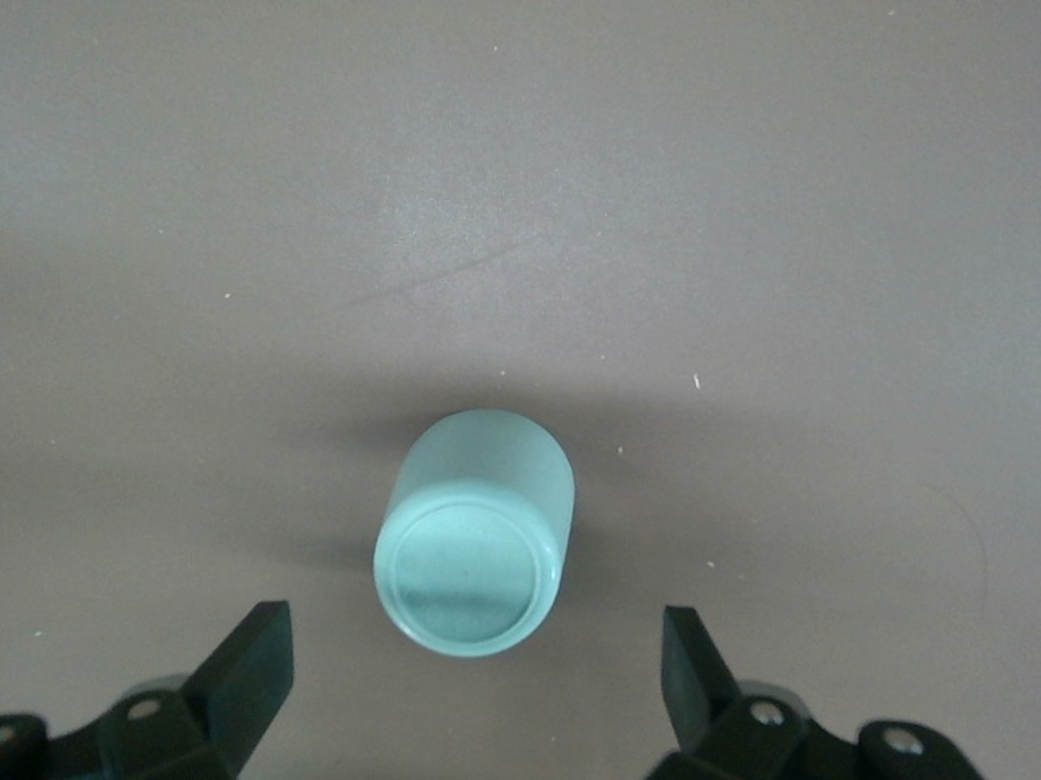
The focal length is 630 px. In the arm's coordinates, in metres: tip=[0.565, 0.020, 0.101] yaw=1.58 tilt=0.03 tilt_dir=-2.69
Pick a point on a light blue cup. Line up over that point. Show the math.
Light blue cup: pixel (472, 545)
Going straight down, the gripper lands at: (488, 586)
Offset right in the picture: about -0.005 m
Offset up in the picture: about 0.013 m
Picture right, in the arm's axes = (cos(yaw), sin(yaw)) = (cos(1.58), sin(1.58)) = (-0.009, 1.000)
Picture up, in the arm's axes = (-sin(yaw), cos(yaw)) = (-1.000, -0.009)
Move = offset right * picture right + offset up * picture up = -0.005 * (-0.009, 1.000) + 0.013 * (-1.000, -0.009) = (-0.013, -0.005) m
Target = tip + move = (0.565, 0.020) + (-0.013, -0.005) = (0.552, 0.015) m
Length of the move = sqrt((-0.013)^2 + (-0.005)^2) = 0.014 m
Lined up before the move (within 0.02 m)? 0.014 < 0.02, so yes
